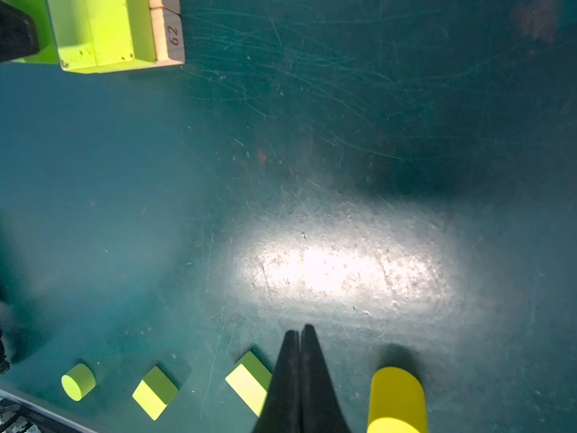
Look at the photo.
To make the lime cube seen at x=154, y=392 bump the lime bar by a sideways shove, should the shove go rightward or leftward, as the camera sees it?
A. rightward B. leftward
A

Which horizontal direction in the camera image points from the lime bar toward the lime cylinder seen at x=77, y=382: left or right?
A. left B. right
A

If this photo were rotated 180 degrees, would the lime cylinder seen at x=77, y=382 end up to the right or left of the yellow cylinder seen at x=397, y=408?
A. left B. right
B

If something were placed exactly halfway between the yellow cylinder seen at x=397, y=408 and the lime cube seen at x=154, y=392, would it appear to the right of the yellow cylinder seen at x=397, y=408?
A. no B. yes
A

